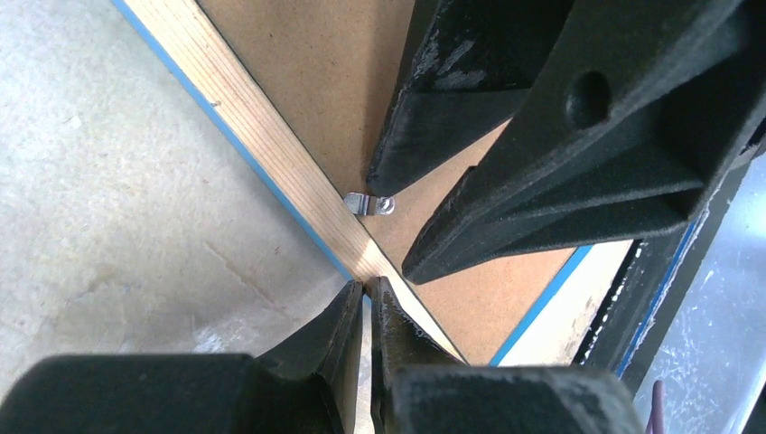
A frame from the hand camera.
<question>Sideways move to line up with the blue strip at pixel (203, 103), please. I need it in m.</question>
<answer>Close to 0.05 m to the left.</answer>
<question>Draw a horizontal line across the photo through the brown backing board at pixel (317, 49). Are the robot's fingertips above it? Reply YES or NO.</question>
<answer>NO.</answer>
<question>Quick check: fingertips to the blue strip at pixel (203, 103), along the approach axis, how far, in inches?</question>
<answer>About 1 in.</answer>
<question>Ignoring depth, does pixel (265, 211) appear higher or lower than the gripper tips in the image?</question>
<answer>In the image, pixel (265, 211) appears higher than the gripper tips.</answer>
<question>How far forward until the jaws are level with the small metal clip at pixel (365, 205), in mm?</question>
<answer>20 mm along the approach axis.</answer>
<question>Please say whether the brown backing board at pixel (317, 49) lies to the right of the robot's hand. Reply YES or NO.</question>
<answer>NO</answer>
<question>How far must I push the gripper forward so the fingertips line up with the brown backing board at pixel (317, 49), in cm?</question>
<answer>4 cm along the approach axis.</answer>
